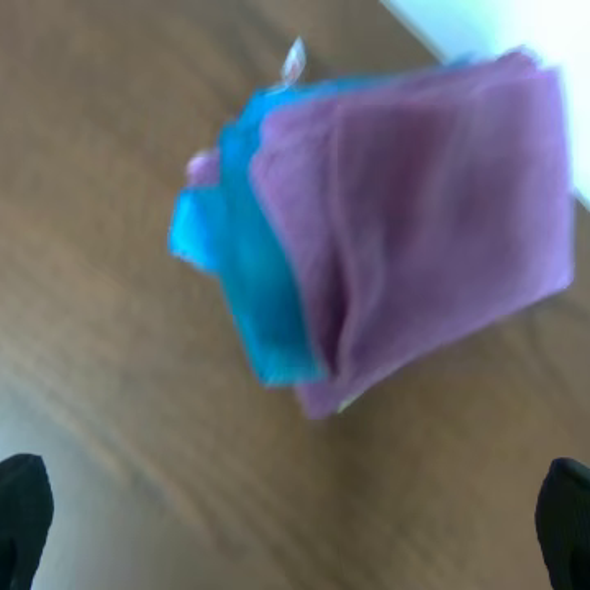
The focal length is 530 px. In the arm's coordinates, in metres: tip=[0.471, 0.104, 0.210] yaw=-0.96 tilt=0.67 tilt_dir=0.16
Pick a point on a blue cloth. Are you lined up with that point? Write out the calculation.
Blue cloth: at (253, 287)
Where the gripper would land if lowered vertically: (158, 404)
Offset right in the picture: about 0.031 m
Offset up in the picture: about 0.056 m
Picture right, in the arm's axes = (cos(yaw), sin(yaw)) = (cos(-0.96), sin(-0.96)) = (0.574, -0.819)
Picture up, in the arm's axes = (-sin(yaw), cos(yaw)) = (0.819, 0.574)
Move = offset right * picture right + offset up * picture up = 0.031 * (0.574, -0.819) + 0.056 * (0.819, 0.574) = (0.064, 0.007) m
New position = tip + move = (0.471, 0.104) + (0.064, 0.007) = (0.535, 0.111) m
Length of the move = sqrt(0.064^2 + 0.007^2) = 0.064 m
Lined up (within 0.02 m)? 0.064 >= 0.02, so no
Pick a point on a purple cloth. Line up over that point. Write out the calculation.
Purple cloth: at (433, 197)
Where the gripper would land if lowered vertically: (158, 404)
Offset right in the picture: about 0.098 m
Offset up in the picture: about 0.093 m
Picture right, in the arm's axes = (cos(yaw), sin(yaw)) = (cos(-0.96), sin(-0.96)) = (0.574, -0.819)
Picture up, in the arm's axes = (-sin(yaw), cos(yaw)) = (0.819, 0.574)
Move = offset right * picture right + offset up * picture up = 0.098 * (0.574, -0.819) + 0.093 * (0.819, 0.574) = (0.132, -0.027) m
New position = tip + move = (0.471, 0.104) + (0.132, -0.027) = (0.603, 0.077) m
Length of the move = sqrt(0.132^2 + (-0.027)^2) = 0.135 m
Lined up before moving (within 0.02 m)? 0.135 >= 0.02, so no
